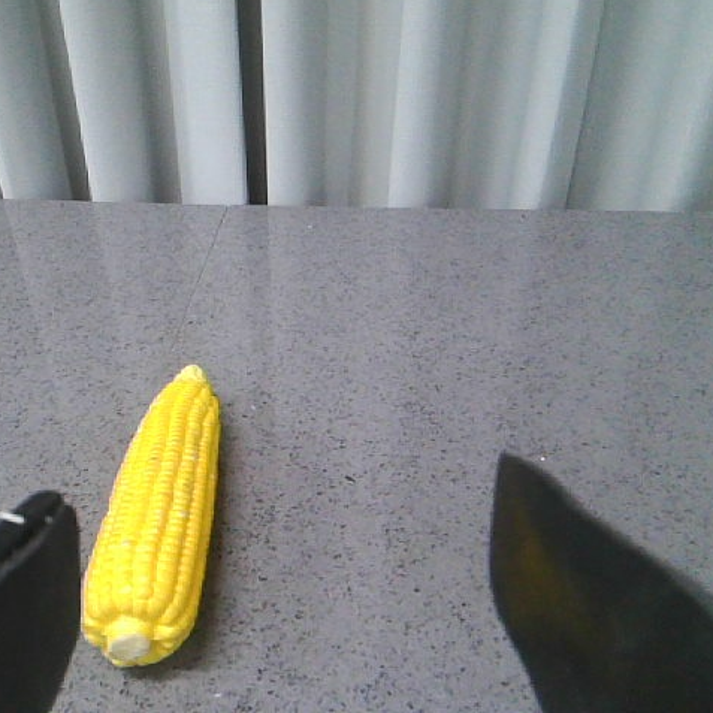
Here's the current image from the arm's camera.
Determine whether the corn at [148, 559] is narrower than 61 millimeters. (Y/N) Y
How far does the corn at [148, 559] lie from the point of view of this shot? I'd estimate 291 millimeters.
